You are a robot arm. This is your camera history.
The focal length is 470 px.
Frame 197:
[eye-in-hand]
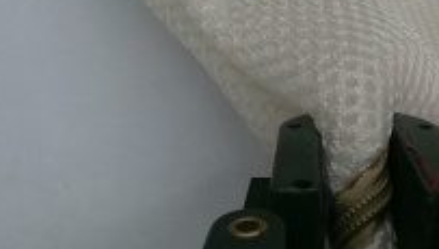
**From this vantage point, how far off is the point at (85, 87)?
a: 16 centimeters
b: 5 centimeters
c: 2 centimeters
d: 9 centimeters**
a: 16 centimeters

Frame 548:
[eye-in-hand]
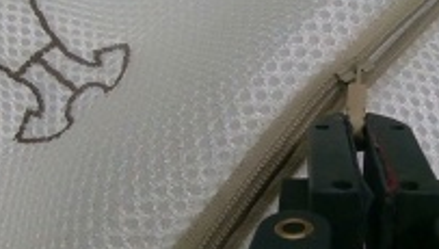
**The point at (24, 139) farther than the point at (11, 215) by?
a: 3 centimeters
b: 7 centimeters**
a: 3 centimeters

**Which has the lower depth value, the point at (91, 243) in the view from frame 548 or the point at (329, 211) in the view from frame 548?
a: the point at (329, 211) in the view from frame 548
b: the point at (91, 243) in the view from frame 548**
a: the point at (329, 211) in the view from frame 548

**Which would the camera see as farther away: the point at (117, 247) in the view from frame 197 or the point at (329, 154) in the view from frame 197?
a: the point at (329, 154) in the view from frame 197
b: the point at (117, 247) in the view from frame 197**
b: the point at (117, 247) in the view from frame 197

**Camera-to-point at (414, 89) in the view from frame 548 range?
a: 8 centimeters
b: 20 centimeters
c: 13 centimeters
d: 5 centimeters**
c: 13 centimeters

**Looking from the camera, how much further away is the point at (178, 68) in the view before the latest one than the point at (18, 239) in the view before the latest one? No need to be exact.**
3 centimeters

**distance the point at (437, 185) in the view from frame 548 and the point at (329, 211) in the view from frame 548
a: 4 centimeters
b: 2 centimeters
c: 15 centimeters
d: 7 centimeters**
b: 2 centimeters

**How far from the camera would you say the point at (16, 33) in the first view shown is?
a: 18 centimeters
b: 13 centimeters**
a: 18 centimeters

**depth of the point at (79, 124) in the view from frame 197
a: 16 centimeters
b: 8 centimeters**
a: 16 centimeters

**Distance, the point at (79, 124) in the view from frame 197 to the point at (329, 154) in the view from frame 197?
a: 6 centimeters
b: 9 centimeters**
b: 9 centimeters

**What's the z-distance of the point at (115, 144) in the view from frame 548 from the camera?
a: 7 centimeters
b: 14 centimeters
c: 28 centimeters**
b: 14 centimeters

